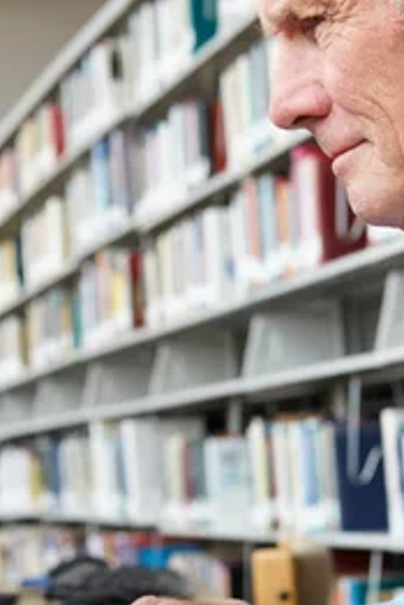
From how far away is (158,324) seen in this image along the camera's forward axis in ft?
15.2

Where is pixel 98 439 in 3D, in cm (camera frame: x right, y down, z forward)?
(-35, 46, 534)

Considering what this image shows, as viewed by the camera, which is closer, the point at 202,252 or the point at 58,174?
the point at 202,252

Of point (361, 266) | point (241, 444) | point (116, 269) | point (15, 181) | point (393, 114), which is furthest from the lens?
point (15, 181)

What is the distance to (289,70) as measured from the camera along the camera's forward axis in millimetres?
1186

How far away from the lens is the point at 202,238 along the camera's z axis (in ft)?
13.9

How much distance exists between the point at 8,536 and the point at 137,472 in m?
1.70

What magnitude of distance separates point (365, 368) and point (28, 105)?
127 inches

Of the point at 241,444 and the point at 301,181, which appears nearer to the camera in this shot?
the point at 301,181

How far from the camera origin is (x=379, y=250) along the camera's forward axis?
9.81 ft

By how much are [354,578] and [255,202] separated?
941mm

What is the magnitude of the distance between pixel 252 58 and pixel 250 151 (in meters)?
0.21

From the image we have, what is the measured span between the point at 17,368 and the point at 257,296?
3088mm

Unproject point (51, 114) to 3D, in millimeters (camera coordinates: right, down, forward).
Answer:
(-548, -686, 5867)

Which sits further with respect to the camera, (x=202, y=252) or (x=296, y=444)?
(x=202, y=252)

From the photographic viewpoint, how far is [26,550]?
6.23 m

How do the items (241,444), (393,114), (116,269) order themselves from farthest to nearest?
(116,269), (241,444), (393,114)

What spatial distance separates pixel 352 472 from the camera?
329 centimetres

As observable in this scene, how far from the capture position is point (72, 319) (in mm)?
5760

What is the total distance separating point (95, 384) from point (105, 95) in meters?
1.02

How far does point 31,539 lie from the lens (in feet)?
20.4

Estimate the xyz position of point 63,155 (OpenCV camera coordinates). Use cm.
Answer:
(-49, -52, 569)

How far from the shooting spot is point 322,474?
11.5ft
